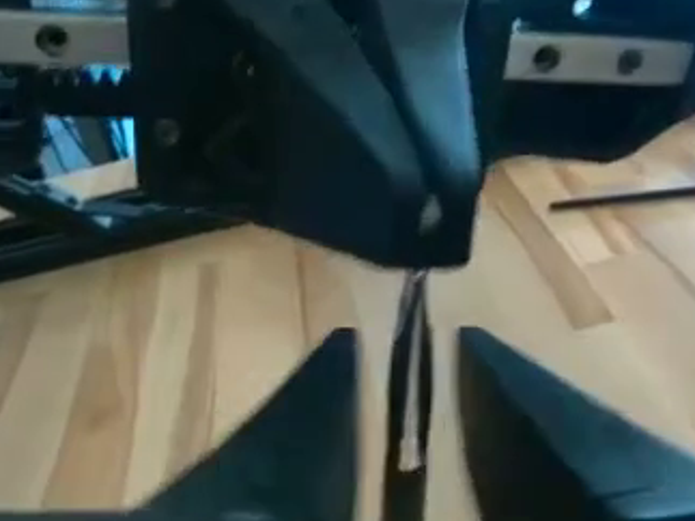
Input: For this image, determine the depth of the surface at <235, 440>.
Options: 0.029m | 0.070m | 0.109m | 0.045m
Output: 0.070m
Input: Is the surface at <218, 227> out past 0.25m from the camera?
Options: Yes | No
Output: Yes
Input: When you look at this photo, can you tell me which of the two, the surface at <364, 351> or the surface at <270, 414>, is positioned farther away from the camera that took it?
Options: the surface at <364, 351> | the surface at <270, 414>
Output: the surface at <364, 351>
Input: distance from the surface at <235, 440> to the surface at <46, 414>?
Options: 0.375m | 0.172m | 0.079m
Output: 0.375m
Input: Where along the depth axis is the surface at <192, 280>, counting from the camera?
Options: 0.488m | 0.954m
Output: 0.488m
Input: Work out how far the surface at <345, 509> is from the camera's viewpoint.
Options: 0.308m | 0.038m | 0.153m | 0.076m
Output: 0.076m
